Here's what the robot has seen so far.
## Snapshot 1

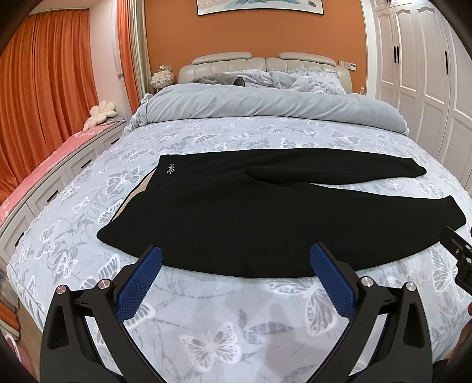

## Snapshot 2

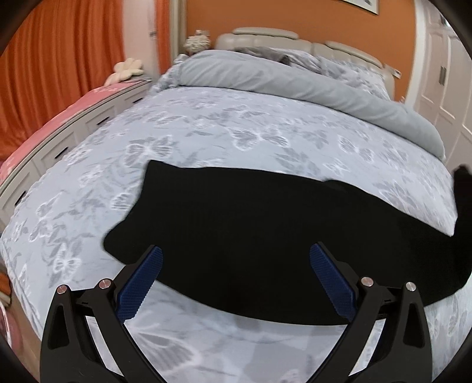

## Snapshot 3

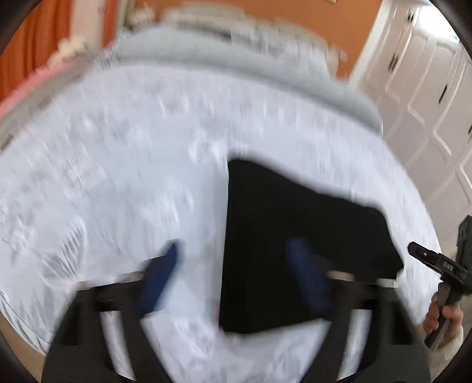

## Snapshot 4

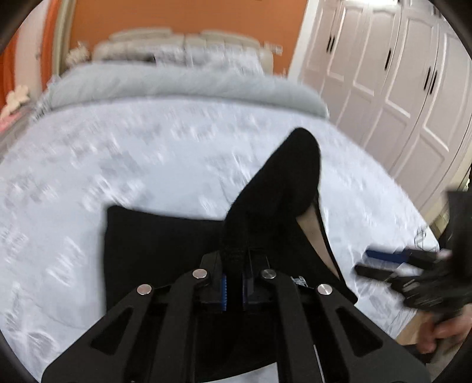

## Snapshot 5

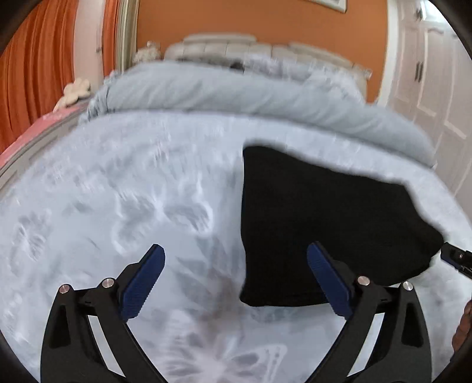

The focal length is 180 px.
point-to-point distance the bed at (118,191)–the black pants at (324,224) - 0.300 metres
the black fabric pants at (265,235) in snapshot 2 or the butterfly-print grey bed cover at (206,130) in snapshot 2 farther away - the butterfly-print grey bed cover
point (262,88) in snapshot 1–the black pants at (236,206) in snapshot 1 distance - 0.889 metres
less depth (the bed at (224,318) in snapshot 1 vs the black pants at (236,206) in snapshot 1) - the bed
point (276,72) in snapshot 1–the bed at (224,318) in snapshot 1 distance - 1.494 metres
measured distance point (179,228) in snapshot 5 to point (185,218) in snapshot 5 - 0.017 metres
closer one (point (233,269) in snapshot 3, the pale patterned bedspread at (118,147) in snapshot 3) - point (233,269) in snapshot 3
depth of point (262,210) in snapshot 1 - 0.323 metres
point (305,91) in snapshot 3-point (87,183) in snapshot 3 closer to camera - point (87,183) in snapshot 3
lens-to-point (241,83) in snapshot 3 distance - 0.682 metres
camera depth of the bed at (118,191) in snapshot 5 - 0.254 metres
